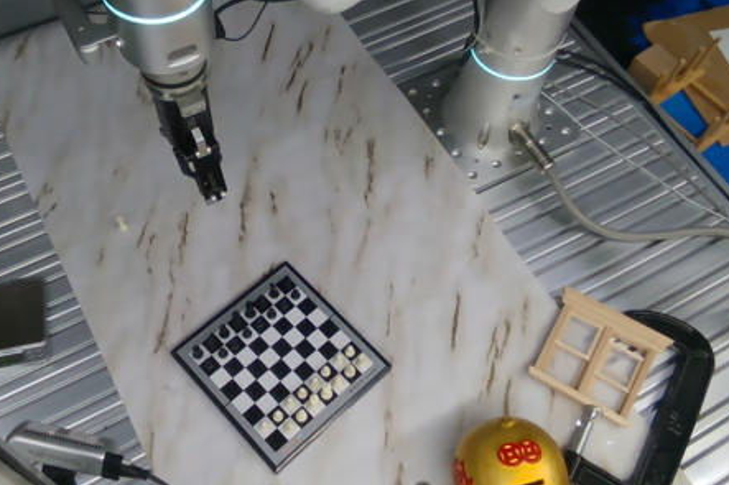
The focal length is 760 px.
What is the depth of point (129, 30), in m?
0.70
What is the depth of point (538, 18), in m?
0.98
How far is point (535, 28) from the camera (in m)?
0.99
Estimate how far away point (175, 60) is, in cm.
72.7
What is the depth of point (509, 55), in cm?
104.2
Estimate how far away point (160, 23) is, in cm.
68.3
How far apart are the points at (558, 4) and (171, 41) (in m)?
0.52
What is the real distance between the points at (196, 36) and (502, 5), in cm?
46.4
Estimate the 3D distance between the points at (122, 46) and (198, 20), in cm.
8.3
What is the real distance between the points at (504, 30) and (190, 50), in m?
0.48
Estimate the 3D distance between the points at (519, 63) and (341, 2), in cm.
48.0
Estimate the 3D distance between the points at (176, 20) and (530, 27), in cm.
51.1
